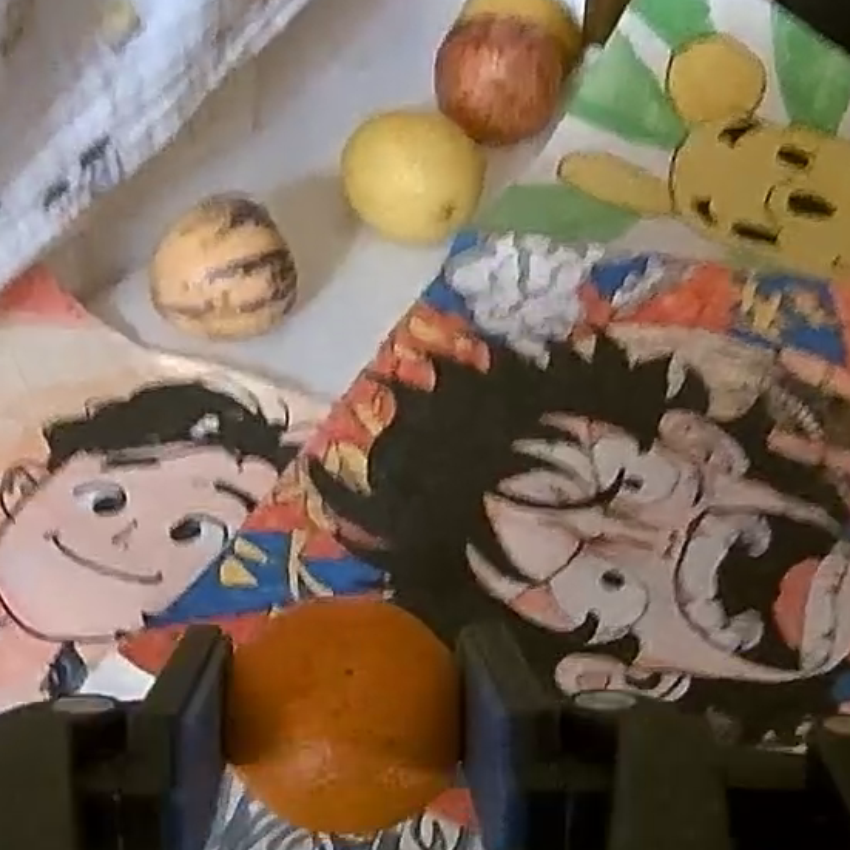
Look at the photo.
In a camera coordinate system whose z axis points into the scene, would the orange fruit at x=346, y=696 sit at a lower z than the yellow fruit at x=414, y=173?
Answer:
yes
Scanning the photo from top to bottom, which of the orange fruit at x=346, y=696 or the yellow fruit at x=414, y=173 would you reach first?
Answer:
the yellow fruit
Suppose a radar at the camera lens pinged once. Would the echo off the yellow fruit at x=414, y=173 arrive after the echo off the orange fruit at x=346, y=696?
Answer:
yes
